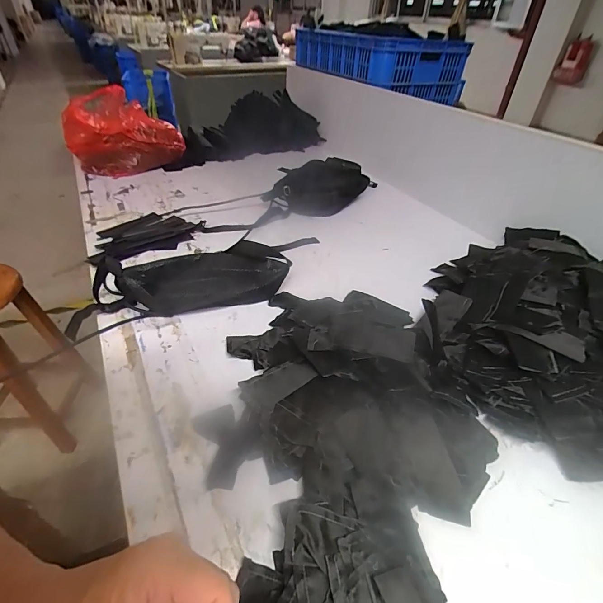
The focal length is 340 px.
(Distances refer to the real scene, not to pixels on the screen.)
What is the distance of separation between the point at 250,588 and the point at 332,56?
61.41 inches

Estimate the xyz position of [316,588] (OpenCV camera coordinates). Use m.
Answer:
(0.013, 0.250, 0.300)

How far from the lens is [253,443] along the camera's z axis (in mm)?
416

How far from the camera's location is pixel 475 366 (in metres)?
0.490

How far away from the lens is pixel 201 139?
1286 millimetres

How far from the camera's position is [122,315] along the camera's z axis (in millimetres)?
603

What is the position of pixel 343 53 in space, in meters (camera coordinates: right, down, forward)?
(0.149, -0.883, 1.226)

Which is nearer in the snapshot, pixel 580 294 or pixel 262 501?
pixel 262 501

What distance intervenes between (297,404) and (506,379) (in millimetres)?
284

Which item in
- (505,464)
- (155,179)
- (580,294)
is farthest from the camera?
(155,179)

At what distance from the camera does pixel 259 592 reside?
318mm

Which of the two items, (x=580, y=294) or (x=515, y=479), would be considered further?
(x=580, y=294)

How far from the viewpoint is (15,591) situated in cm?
17.2

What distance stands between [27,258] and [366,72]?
2.034 metres

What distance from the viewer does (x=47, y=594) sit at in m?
0.165

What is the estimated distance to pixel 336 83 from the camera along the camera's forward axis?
4.246 ft

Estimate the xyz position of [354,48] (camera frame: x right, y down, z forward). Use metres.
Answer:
(0.173, -0.834, 1.135)

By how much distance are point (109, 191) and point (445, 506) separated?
1.096m

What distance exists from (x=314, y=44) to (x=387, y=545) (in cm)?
163.1

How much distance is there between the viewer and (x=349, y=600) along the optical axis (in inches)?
11.36

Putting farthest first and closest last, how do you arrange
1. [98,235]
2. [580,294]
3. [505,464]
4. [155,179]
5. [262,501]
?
[155,179], [98,235], [580,294], [505,464], [262,501]

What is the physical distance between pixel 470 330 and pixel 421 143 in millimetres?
851

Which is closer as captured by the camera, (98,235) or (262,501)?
(262,501)
